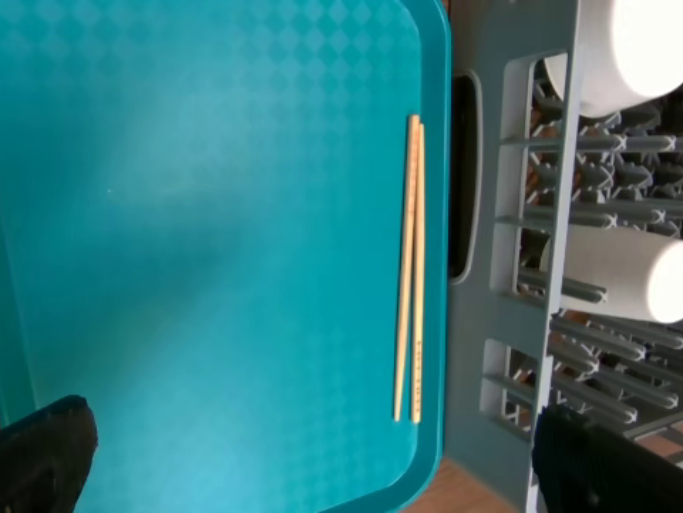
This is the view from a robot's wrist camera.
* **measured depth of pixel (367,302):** 352 mm.
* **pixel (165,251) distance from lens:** 280 mm.
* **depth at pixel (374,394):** 369 mm.
